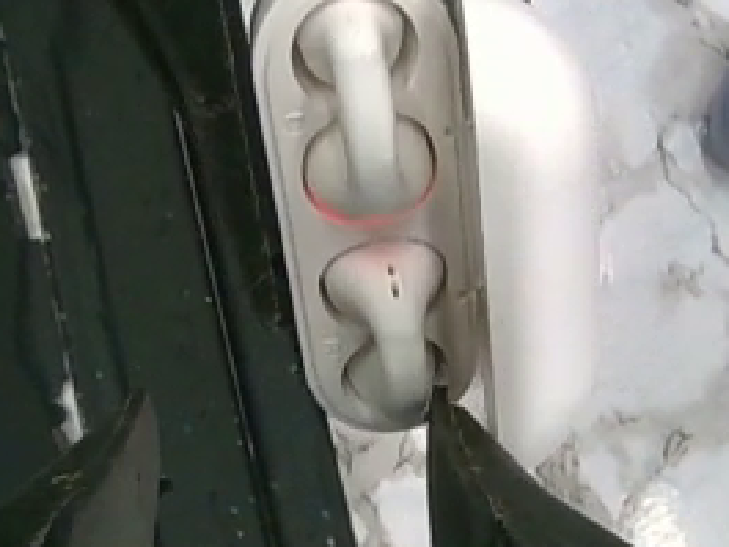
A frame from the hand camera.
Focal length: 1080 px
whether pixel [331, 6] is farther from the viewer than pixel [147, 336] no
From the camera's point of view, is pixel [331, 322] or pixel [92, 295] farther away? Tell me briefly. Pixel [92, 295] is farther.
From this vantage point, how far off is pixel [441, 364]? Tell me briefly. Close to 14.4 cm.
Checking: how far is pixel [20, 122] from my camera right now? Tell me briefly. About 43.2 cm.
